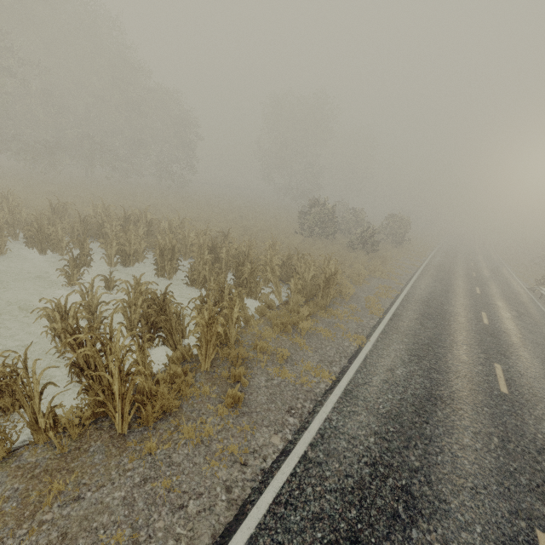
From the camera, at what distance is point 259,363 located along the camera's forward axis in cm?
718

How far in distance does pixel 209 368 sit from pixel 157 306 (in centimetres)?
256

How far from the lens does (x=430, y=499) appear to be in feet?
14.5

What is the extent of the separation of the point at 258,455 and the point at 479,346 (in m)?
9.47

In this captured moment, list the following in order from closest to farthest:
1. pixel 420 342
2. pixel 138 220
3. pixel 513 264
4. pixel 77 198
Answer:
pixel 420 342, pixel 138 220, pixel 77 198, pixel 513 264

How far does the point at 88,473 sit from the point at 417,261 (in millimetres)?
25750

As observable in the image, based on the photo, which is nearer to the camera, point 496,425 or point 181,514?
point 181,514

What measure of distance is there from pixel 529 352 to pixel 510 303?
7692 millimetres

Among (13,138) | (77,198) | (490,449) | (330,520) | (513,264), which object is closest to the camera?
(330,520)

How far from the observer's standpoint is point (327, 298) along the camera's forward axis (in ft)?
37.6

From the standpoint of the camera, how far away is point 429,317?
11891 millimetres

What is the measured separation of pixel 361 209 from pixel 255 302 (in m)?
21.6

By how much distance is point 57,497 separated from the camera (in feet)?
12.2

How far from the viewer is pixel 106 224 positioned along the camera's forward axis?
40.9ft

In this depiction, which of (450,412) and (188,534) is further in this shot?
(450,412)

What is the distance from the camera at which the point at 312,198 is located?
103ft

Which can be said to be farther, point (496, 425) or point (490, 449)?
point (496, 425)
